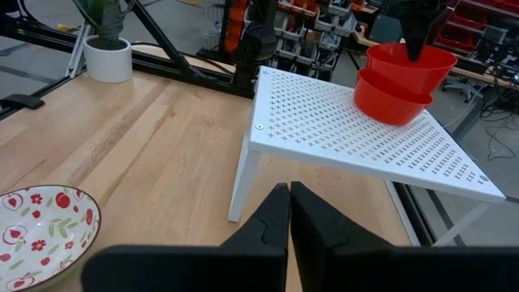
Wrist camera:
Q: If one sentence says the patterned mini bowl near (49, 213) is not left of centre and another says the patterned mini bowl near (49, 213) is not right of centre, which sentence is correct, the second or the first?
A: the second
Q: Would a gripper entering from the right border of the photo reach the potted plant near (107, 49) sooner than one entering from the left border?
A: no
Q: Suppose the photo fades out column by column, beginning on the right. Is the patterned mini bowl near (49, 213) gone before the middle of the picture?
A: no
